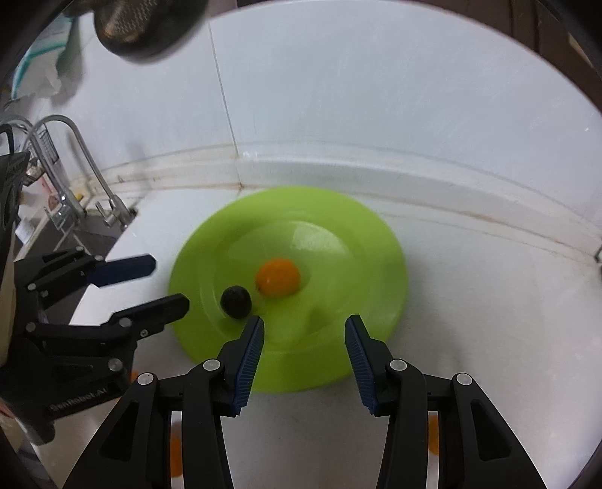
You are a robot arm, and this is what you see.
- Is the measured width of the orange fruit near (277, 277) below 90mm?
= yes
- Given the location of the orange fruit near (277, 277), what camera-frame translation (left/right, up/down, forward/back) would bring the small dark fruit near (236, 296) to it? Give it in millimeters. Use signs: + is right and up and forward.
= [+31, +15, +13]
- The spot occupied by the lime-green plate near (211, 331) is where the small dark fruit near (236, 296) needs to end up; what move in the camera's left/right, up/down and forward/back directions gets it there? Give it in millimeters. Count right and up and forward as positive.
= [-23, -30, -3]
